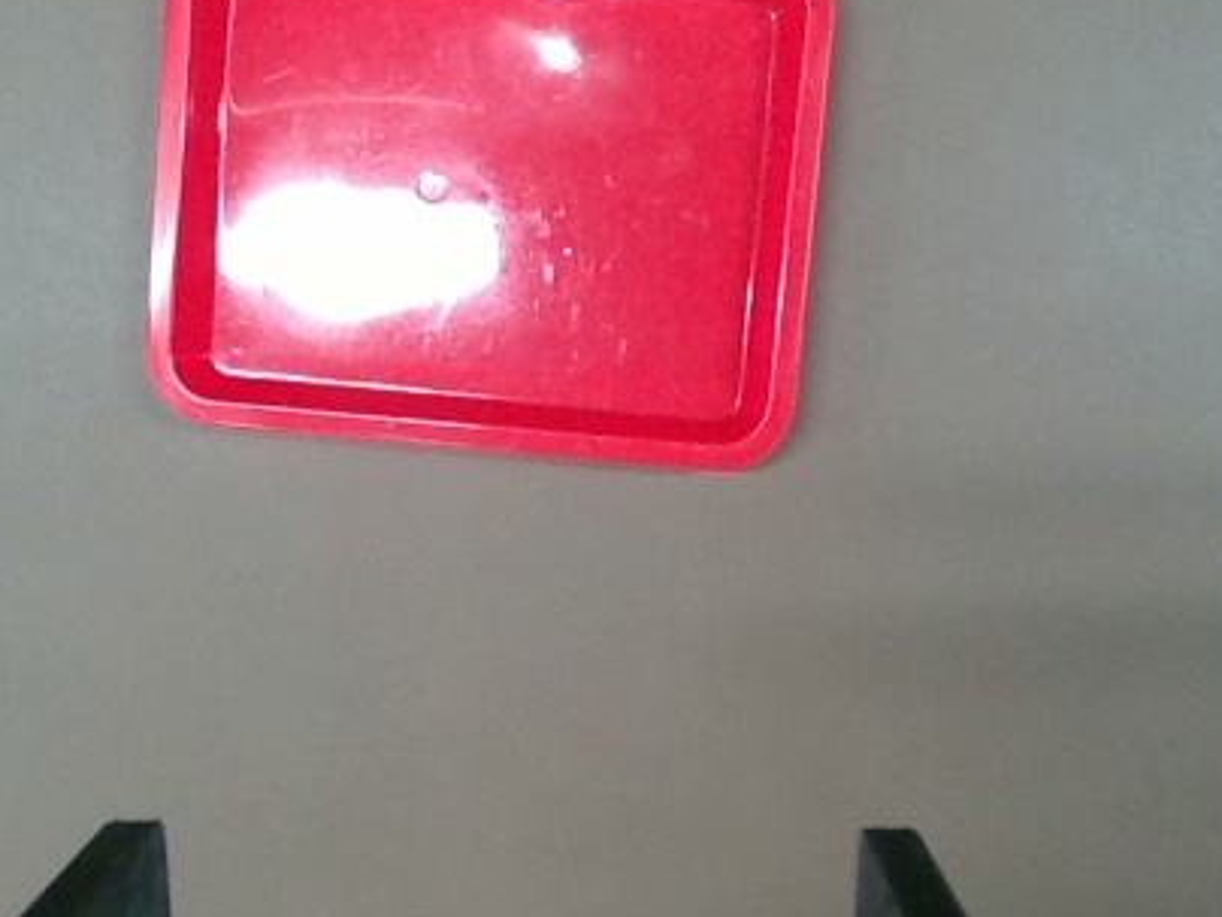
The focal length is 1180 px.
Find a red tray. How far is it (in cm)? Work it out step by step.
Pixel: (488, 174)
Edges: (159, 160), (814, 208)
Size in pixels = √((814 - 159)² + (208 - 160)²) = 657 px
Real size ≈ 33.1 cm
Distance = focal length · real size / size in pixels = 1180 · 33.1 / 657 = 59.4 cm
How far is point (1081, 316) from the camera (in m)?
0.613
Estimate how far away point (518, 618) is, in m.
0.638
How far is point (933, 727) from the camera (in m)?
0.637
